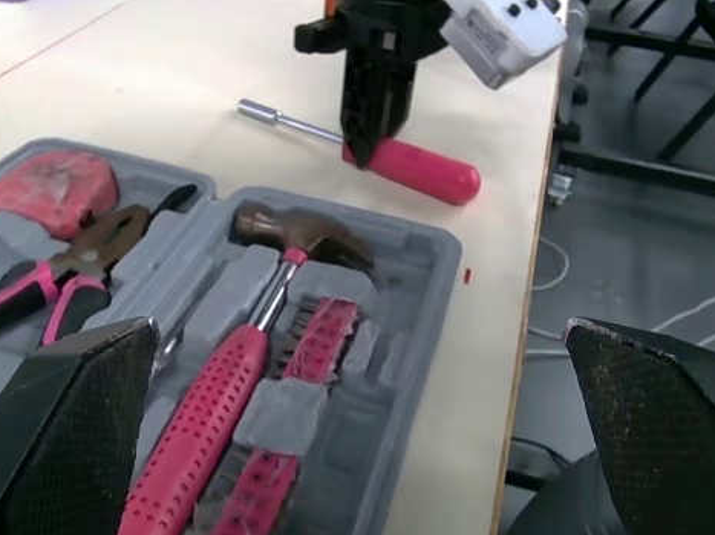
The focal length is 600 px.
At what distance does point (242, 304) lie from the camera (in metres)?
0.258

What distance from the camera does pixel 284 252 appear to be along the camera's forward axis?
29.2 cm

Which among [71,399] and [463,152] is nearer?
[71,399]

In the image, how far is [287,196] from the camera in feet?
1.025

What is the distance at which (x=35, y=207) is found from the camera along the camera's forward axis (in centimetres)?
28.9

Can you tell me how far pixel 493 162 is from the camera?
390 millimetres

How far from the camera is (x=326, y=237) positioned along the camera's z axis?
11.47 inches

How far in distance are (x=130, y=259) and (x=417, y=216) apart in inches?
6.10

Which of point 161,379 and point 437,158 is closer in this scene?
point 161,379

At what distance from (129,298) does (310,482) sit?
0.368 ft

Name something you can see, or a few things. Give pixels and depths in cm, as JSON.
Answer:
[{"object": "open tool case", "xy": [438, 251], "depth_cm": 29.8}]

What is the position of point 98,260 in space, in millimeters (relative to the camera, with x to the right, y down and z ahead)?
(-119, -3, 269)

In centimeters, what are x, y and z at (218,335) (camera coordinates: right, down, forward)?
(-5.7, 2.8, 24.4)

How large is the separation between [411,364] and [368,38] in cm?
16.7

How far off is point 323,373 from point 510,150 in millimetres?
236

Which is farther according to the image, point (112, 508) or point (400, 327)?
point (400, 327)

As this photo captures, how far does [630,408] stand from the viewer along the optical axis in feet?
0.283

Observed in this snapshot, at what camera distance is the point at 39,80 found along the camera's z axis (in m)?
0.426
